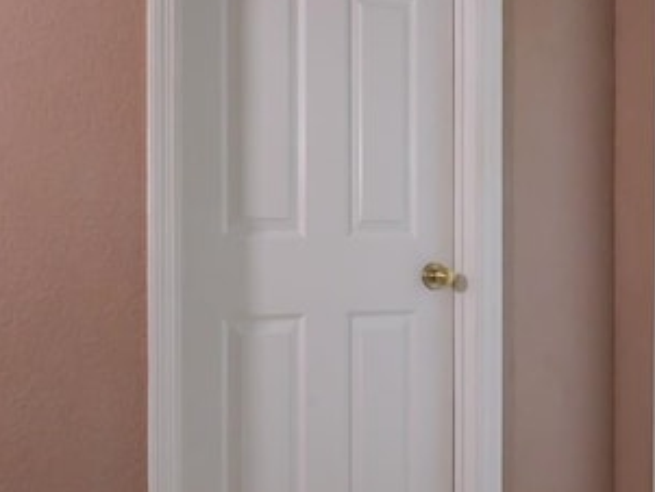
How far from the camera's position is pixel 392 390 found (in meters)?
1.66

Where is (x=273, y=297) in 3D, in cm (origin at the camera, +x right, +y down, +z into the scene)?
(-12, 12, 157)

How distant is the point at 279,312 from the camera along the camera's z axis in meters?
1.57

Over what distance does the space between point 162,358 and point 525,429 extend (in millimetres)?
921

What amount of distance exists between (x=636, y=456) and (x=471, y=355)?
0.53m

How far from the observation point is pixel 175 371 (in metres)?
1.44

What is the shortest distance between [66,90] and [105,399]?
0.62m

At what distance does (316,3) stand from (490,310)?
0.84 metres

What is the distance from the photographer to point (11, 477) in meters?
1.36

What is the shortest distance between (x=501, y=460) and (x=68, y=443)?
100 cm

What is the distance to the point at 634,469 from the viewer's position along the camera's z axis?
172 cm

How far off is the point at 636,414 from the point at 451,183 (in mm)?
775

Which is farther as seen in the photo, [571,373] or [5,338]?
[571,373]

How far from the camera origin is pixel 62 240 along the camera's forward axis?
1394 mm

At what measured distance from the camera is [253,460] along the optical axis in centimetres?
155

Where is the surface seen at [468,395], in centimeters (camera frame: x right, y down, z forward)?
(35, 37, 167)

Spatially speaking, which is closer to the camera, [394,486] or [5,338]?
[5,338]

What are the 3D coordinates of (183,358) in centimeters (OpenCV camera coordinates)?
(-30, 24, 147)

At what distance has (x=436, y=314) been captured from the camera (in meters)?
1.70

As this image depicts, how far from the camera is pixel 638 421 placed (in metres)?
1.71
